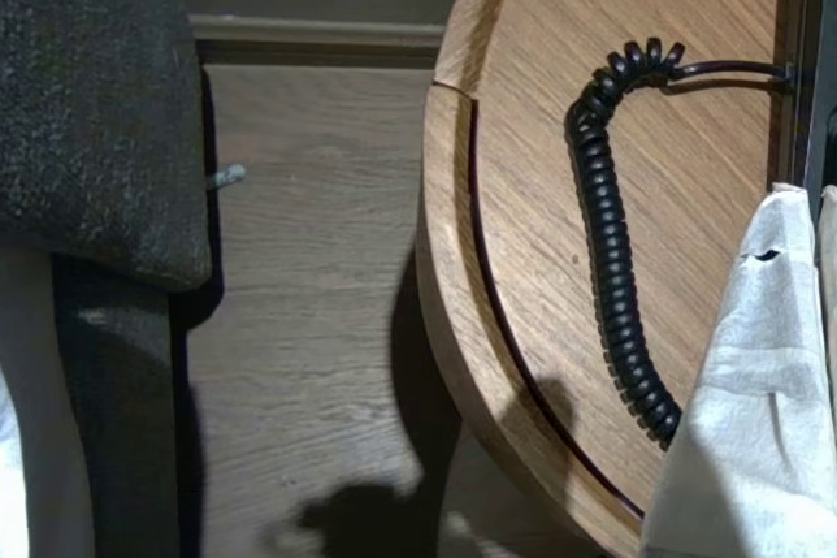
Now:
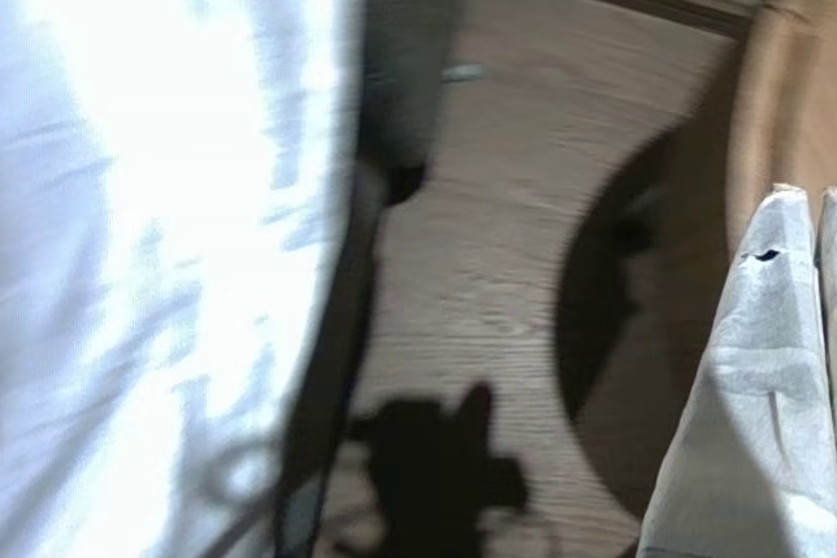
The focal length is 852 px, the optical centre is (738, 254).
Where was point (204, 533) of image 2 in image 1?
out of view
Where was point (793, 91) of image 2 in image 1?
[474, 156]
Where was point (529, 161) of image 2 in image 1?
[326, 246]
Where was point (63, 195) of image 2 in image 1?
out of view
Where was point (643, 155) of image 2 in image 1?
hidden
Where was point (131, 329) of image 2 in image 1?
out of view
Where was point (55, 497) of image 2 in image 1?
out of view
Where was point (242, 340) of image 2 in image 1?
out of view
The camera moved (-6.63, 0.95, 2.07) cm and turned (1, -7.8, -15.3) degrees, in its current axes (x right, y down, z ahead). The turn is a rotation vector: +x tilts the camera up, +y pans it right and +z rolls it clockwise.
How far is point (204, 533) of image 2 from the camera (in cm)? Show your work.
Same point in image 1: out of view, so can't triangulate
Depth by eye ≈ 27.7 cm
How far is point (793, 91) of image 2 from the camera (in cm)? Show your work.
Same point in image 1: (474, 156)
Lens distortion: small
With the camera's turn undone = (474, 156) rotated by (-1, 7.8, 15.3) degrees = (628, 125)
Disparity in x = 628 − 793 = -165 px
Pixels from centre = 628 − 738 = -110 px
Depth = (focal length × move right − pixels from centre × move ahead) / disparity = (852 × (-6.63) − (-110) × 2.07) / (-165) = (-5648.76 − (-227.7)) / (-165) = -5421.06 / (-165) = 32.9 cm
